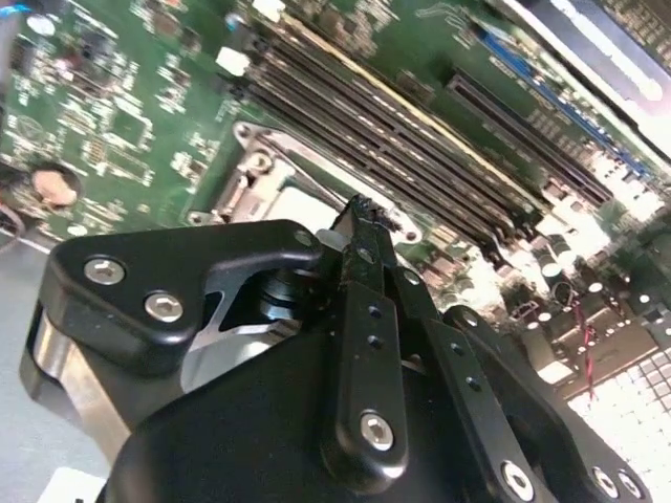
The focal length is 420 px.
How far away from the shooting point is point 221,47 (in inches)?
6.45

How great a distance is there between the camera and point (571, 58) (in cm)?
9.4

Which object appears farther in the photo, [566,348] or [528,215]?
[566,348]

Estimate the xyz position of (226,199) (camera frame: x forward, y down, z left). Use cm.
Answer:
(19.8, -2.4, 5.1)

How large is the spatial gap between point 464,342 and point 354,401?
41 mm

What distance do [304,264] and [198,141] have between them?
0.368 feet

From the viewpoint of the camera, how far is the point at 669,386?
0.597 ft

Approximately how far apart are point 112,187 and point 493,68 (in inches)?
7.19

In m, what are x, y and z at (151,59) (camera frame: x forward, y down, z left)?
(0.169, -0.078, 0.075)

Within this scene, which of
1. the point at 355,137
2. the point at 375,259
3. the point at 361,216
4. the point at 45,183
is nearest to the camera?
the point at 375,259

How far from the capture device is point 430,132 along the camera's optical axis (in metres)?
0.175

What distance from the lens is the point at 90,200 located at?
212 millimetres

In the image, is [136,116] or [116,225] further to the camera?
[116,225]

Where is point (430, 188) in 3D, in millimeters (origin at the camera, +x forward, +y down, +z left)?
(189, -28, -44)

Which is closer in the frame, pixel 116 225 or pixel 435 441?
pixel 435 441

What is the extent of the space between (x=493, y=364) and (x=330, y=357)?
1.83 inches

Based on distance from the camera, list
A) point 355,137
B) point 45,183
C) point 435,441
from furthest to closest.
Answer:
point 45,183
point 355,137
point 435,441

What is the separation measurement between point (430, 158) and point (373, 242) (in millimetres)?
69

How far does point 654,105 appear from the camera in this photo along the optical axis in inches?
3.87

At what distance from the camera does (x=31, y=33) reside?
16.6cm

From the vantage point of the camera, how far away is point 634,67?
0.310ft

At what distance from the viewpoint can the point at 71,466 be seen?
16.9cm

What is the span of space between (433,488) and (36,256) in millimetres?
237
